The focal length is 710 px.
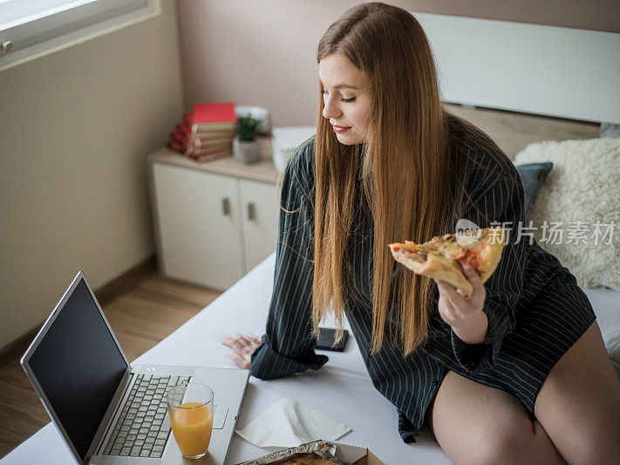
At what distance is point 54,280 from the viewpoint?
264 cm

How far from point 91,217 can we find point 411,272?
1658mm

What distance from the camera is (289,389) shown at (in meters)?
1.71

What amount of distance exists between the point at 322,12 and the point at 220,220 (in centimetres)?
91

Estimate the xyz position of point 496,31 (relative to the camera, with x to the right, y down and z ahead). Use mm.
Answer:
(647, -696, 2472)

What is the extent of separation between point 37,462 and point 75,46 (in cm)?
162

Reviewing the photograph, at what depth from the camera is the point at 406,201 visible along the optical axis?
4.85 feet

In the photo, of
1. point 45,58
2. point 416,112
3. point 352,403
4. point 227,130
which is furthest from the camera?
point 227,130

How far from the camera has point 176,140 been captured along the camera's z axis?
3.00 metres

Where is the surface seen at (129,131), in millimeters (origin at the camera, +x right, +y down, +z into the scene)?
(-741, -415, 2904)

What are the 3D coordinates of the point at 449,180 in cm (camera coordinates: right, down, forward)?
(29, -11, 150)

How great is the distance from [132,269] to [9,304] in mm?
675

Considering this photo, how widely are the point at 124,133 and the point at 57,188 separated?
16.3 inches

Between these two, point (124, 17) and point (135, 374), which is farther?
point (124, 17)

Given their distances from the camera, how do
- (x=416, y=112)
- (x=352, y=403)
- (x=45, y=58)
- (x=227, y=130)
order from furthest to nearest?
(x=227, y=130) > (x=45, y=58) > (x=352, y=403) > (x=416, y=112)

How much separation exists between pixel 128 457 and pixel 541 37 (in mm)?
1885

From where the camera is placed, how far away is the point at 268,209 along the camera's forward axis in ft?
9.15

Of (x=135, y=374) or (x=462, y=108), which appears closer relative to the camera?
(x=135, y=374)

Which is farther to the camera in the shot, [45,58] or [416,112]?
[45,58]

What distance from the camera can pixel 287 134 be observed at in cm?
279

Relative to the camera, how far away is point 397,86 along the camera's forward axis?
1381mm

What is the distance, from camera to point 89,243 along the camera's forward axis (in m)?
2.79

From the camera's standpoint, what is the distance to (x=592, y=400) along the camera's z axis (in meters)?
1.48
